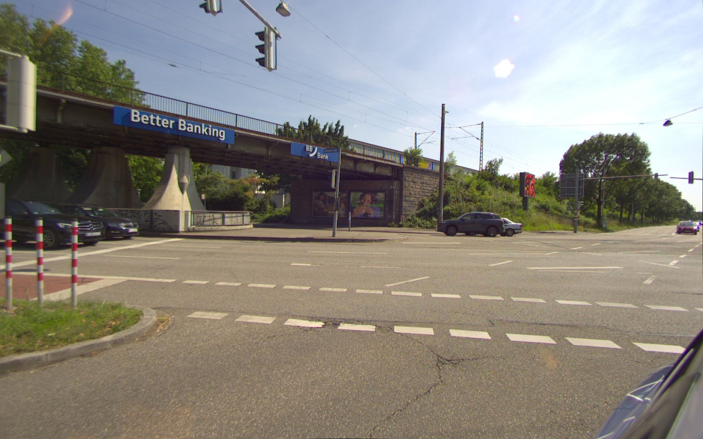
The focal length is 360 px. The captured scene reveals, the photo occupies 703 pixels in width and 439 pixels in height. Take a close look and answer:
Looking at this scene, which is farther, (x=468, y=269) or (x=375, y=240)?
(x=375, y=240)

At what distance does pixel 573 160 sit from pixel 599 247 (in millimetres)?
42303

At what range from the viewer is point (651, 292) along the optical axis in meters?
6.88

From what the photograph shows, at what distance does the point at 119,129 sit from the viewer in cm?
1973

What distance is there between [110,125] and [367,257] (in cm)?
1656

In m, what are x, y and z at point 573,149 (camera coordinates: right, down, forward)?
(32.76, -9.18, 52.59)

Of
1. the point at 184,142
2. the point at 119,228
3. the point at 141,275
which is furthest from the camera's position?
the point at 184,142

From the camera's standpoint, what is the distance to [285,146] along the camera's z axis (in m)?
27.7

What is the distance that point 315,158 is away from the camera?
2999 cm

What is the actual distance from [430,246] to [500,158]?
4106 centimetres

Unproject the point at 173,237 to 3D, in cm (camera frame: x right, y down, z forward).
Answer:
(-816, 99, 1706)

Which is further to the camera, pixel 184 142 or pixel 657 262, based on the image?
pixel 184 142

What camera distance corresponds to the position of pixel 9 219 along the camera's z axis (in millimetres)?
4743

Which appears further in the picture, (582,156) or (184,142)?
(582,156)

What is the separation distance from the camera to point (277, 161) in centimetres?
2935

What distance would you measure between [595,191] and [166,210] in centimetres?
5222

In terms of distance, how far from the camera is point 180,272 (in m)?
8.16

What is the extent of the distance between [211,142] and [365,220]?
59.5ft

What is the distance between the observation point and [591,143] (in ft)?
165

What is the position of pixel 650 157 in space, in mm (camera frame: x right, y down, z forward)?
(40425, -7351, 48377)

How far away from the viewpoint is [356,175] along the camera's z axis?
1530 inches

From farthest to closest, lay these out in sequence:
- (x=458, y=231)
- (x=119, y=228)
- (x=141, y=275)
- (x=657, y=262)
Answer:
(x=458, y=231) > (x=119, y=228) > (x=657, y=262) > (x=141, y=275)

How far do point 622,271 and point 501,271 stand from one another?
3.31m
